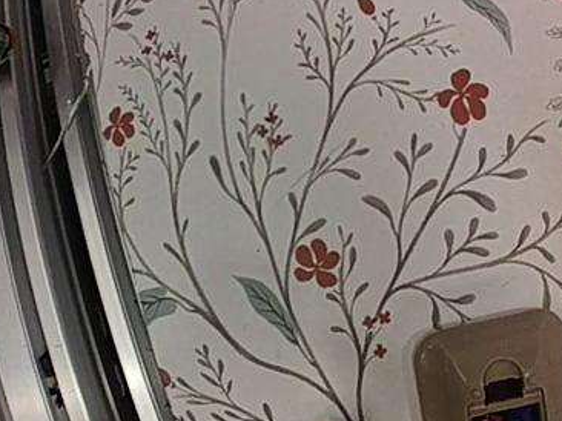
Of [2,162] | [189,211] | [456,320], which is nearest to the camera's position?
[456,320]

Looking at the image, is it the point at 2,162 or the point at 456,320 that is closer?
the point at 456,320

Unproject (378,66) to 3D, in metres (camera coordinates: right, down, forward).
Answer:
(0.035, -0.051, 0.180)

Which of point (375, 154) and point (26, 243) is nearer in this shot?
point (375, 154)

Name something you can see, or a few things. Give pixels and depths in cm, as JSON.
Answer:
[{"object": "remote control", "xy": [449, 407], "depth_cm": 14.2}]

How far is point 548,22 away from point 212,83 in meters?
0.130

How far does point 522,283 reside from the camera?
16.0 cm

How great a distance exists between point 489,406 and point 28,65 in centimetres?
23.4

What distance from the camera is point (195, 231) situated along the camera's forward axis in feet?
0.602

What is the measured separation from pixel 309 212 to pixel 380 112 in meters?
0.042

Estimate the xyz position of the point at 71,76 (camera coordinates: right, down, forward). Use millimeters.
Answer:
(-98, -62, 226)

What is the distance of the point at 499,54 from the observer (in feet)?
0.566

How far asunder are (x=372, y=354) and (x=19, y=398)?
0.466 ft

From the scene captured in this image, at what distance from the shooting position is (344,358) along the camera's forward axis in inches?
6.59

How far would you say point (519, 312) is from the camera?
0.144m

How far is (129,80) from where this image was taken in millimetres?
198

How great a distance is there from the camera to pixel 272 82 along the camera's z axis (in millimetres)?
186

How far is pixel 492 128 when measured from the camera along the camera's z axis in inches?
6.67
